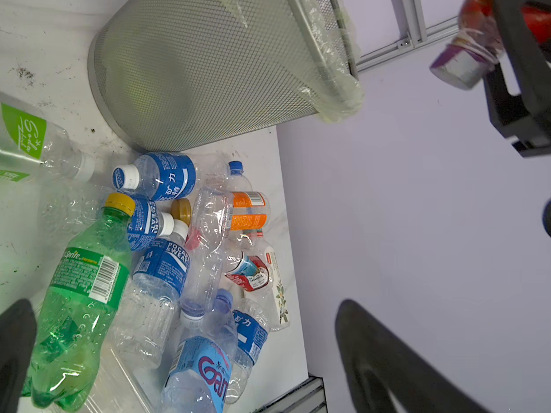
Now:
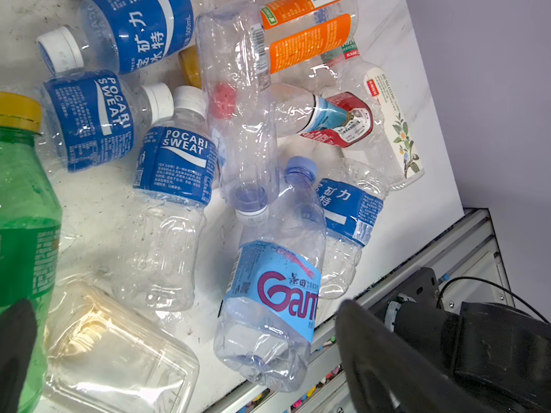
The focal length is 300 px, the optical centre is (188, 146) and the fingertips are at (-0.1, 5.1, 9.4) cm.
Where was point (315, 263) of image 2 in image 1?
[230, 360]
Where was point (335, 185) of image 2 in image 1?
[241, 315]
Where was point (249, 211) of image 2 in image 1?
[192, 316]
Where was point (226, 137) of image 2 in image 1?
[194, 260]
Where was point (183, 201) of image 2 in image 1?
[172, 289]
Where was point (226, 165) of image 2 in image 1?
[189, 278]
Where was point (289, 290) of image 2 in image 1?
[215, 372]
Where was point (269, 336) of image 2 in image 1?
[202, 398]
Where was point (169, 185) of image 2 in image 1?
[166, 275]
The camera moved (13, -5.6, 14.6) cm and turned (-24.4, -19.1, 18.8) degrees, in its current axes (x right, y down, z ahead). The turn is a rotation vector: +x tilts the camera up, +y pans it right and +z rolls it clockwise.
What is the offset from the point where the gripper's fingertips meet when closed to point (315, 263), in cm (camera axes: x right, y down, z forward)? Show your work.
Match in image 1: (230, 360)
Lens distortion: small, but non-square pixels can throw off triangulation
Depth by eye: about 24.5 cm
Right of the camera: about 10.4 cm
Down from the camera: about 8.9 cm
Offset = (right, down, depth) - fingertips = (10.4, 8.9, 24.5) - (-0.1, 5.1, 9.4) = (10.5, 3.8, 15.1) cm
Is that point where the fingertips would close? no
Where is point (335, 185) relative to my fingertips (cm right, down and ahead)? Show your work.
Match in image 1: (241, 315)
Lens distortion: small, but non-square pixels can throw off triangulation
Depth by eye: about 30.8 cm
Right of the camera: about 15.1 cm
Down from the camera: about 3.7 cm
Offset = (right, down, depth) - fingertips = (15.1, 3.7, 30.8) - (-0.1, 5.1, 9.4) = (15.2, -1.4, 21.4) cm
Is that point where the fingertips would close? no
